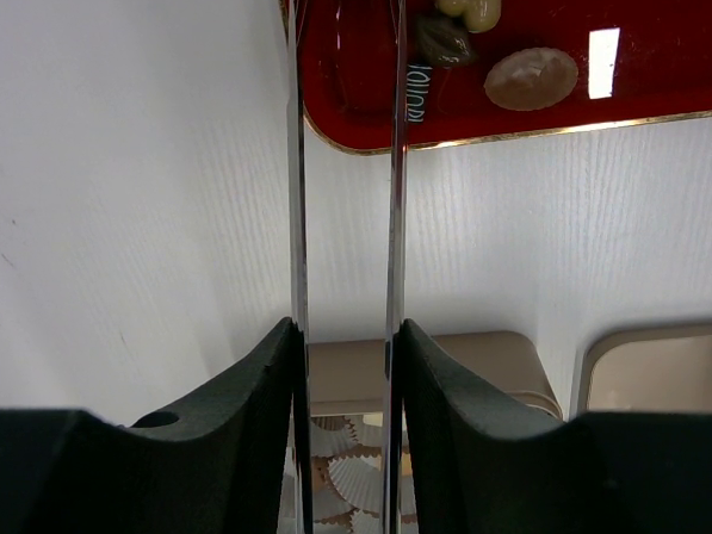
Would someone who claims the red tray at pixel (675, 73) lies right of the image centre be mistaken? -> no
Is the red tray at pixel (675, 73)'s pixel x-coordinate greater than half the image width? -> yes
